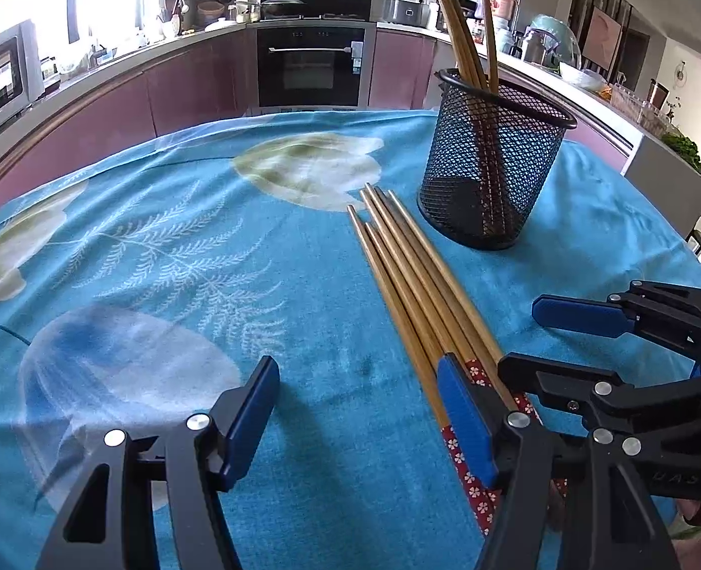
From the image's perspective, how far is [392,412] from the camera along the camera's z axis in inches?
4.71

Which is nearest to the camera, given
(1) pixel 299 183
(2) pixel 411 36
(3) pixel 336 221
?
(3) pixel 336 221

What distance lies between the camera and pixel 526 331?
14.9 cm

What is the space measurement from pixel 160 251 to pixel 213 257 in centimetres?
4.0

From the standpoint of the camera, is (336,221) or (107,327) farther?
(336,221)

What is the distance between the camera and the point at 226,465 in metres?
0.063

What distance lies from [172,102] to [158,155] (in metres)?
1.011

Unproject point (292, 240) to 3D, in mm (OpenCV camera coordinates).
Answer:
(-34, -26, 180)

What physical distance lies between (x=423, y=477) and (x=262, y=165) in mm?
238

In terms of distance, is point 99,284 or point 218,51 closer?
point 99,284

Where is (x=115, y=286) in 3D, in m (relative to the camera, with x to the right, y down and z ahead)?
(-0.140, 0.002, 0.145)

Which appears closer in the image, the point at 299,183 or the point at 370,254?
the point at 370,254

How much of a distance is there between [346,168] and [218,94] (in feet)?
5.536

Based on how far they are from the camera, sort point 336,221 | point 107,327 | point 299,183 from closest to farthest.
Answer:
point 107,327 → point 336,221 → point 299,183

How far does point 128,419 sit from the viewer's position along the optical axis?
3.98 inches

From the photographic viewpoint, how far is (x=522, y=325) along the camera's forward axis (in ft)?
0.497

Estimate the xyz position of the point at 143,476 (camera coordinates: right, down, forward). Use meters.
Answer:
(-0.058, 0.053, 0.059)

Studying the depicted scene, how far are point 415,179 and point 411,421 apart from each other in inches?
7.27

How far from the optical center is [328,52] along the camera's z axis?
173.0 centimetres

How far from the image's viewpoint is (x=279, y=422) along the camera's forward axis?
113 millimetres

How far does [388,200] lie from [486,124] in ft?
0.297

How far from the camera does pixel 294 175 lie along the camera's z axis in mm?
225

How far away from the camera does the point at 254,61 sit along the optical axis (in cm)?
171.7
